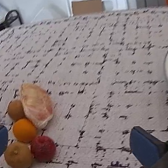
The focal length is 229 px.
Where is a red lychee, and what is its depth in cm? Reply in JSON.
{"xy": [43, 148], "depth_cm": 19.9}
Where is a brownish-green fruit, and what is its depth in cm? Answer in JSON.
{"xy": [19, 155], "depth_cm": 19.3}
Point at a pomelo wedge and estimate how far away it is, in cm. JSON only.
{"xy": [38, 105], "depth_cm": 24.1}
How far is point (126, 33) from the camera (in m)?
0.384
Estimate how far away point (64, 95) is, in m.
0.286
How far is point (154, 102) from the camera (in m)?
0.232
